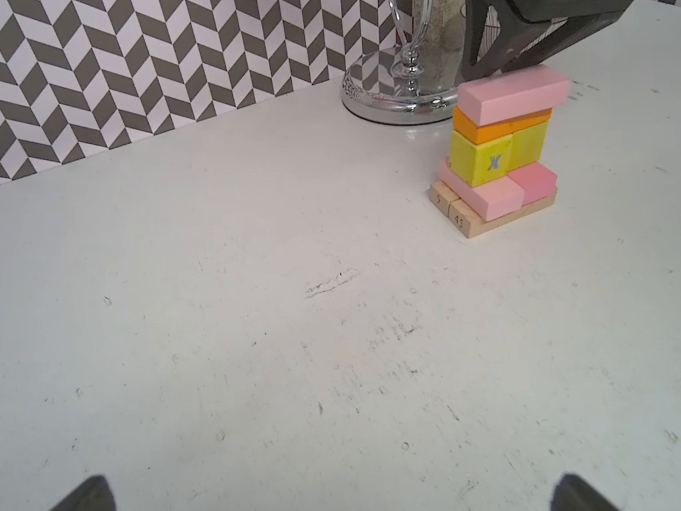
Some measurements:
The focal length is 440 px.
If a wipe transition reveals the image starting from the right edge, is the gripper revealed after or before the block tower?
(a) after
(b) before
(a)
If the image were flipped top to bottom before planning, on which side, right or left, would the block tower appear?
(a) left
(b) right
(b)
